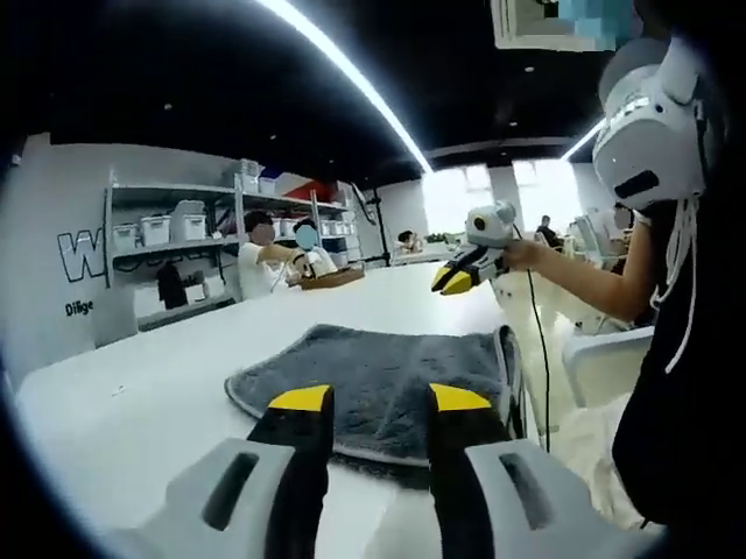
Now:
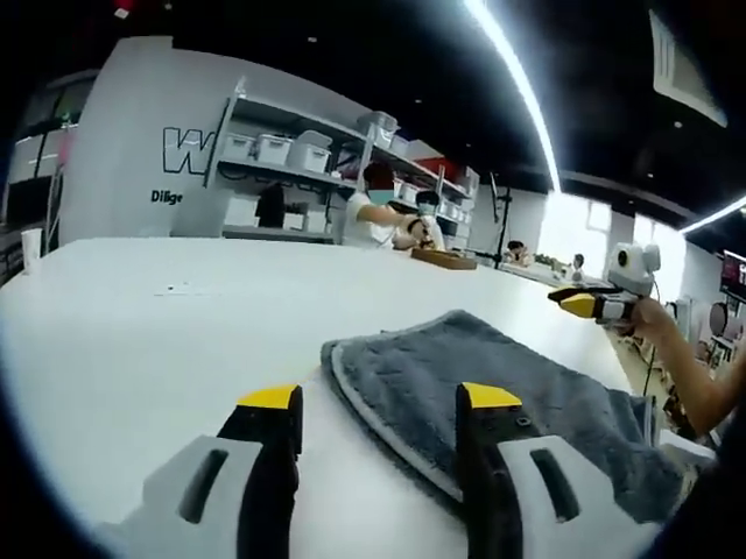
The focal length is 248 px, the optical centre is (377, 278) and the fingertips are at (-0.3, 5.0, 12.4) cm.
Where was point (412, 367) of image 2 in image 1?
[279, 378]
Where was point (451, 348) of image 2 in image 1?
[309, 356]
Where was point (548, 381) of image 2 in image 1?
[391, 352]
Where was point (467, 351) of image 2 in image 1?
[322, 353]
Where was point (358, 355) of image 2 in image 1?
[241, 380]
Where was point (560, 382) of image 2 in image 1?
[403, 349]
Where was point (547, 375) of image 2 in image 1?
[392, 348]
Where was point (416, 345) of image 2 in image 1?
[282, 362]
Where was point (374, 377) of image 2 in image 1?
[254, 391]
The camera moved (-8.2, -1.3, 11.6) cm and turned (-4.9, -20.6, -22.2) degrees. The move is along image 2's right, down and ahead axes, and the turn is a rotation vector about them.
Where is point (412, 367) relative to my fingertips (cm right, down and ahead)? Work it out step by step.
Match in image 1: (279, 378)
Lens distortion: too large to triangulate
Depth by eye ≈ 20.4 cm
Right of the camera ≈ 3.0 cm
Down from the camera ≈ 7.7 cm
From the fingertips = (right, down, depth) - fingertips = (3.0, 7.7, 20.4) - (-0.3, 5.0, 12.4) = (3.3, 2.7, 8.0) cm
Between the fingers? no
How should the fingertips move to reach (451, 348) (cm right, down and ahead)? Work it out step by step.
Match in image 1: (309, 356)
Lens distortion: too large to triangulate
Depth by eye ≈ 25.1 cm
Right of the camera ≈ 7.9 cm
Down from the camera ≈ 7.5 cm
From the fingertips = (right, down, depth) - fingertips = (7.9, 7.5, 25.1) - (-0.3, 5.0, 12.4) = (8.2, 2.5, 12.7) cm
Between the fingers? no
